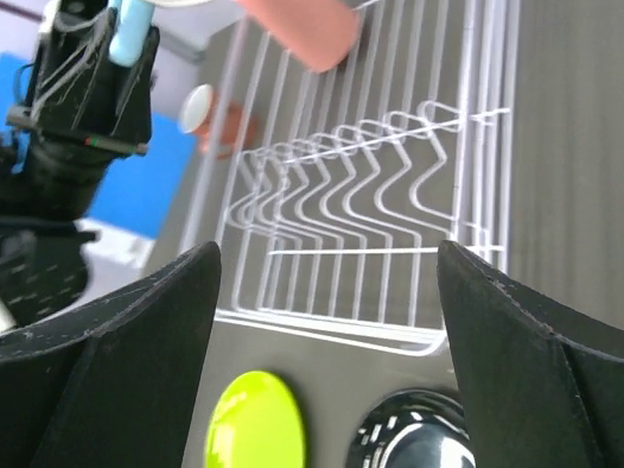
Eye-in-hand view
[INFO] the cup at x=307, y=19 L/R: left
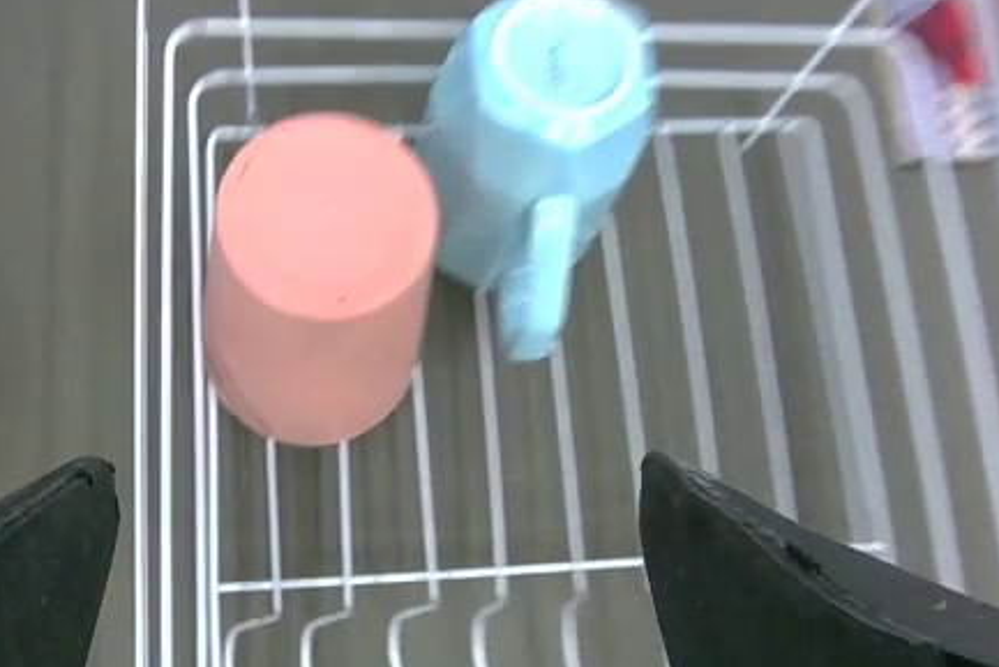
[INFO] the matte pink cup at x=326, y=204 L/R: left
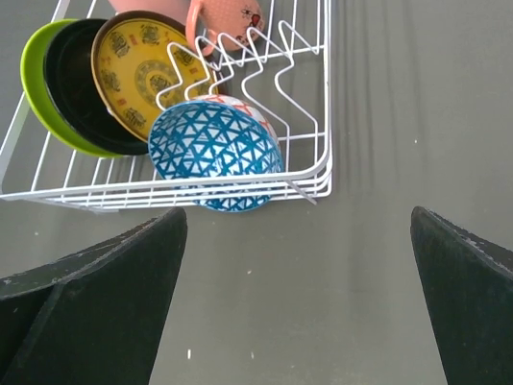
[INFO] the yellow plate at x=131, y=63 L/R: left
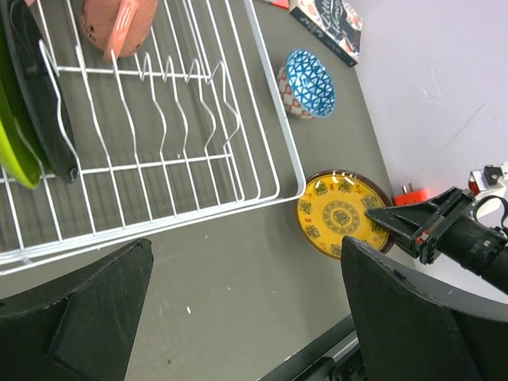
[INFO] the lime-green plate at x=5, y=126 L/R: left
